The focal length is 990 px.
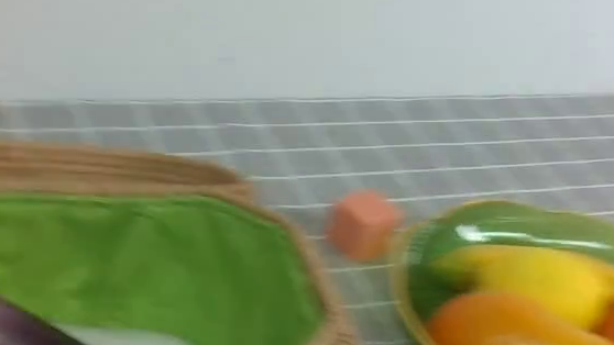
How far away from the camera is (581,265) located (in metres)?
0.64

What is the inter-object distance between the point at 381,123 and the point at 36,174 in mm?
366

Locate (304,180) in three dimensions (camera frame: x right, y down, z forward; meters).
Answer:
(-0.002, 0.007, 0.774)

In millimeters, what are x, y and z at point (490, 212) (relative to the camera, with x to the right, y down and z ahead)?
(132, 29, 713)

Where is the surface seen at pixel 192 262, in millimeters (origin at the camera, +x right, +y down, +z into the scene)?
(-58, 45, 499)

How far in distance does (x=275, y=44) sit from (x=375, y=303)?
10.86 inches

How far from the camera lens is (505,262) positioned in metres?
0.64

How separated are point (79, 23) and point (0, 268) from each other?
322 mm

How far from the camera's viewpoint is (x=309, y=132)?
33.21 inches

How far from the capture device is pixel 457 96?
971mm

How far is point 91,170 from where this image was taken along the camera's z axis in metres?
0.60

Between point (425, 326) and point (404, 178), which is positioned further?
point (404, 178)

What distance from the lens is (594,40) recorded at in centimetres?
99.0

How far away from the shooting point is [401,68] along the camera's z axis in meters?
0.92

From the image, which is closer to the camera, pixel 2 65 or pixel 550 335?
pixel 550 335

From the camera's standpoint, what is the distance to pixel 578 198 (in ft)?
2.80

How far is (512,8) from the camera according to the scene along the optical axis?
0.93 metres

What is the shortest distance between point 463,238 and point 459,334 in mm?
126

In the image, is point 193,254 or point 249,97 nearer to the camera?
point 193,254

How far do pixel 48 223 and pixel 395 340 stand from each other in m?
0.26

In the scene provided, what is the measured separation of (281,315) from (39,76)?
0.41 metres
